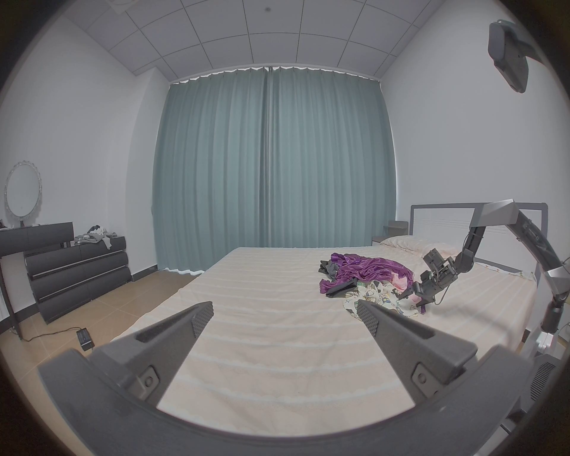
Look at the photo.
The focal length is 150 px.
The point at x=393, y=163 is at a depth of 68.5in.
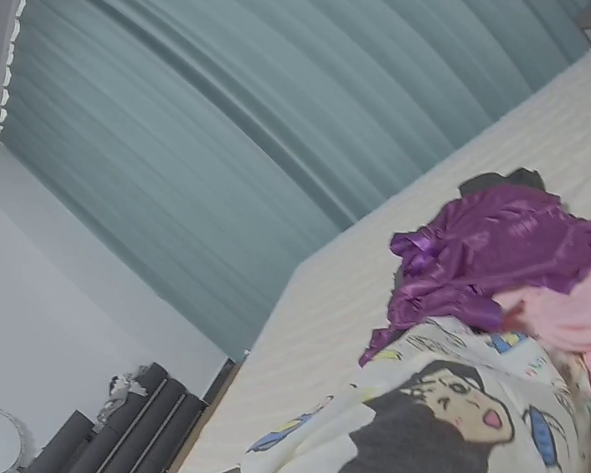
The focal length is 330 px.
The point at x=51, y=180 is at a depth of 90.4in.
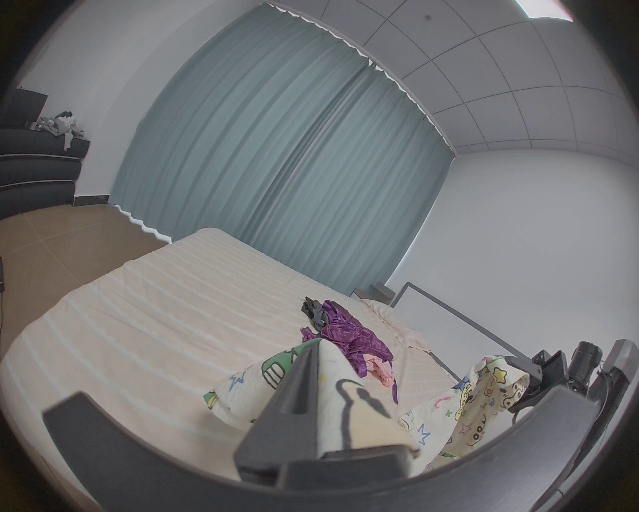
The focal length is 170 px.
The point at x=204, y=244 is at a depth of 33.6in.
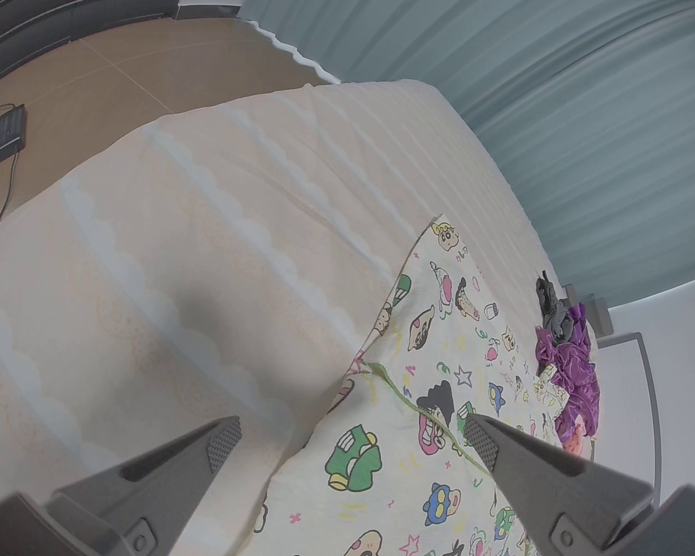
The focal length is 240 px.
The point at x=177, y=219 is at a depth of 5.2in.
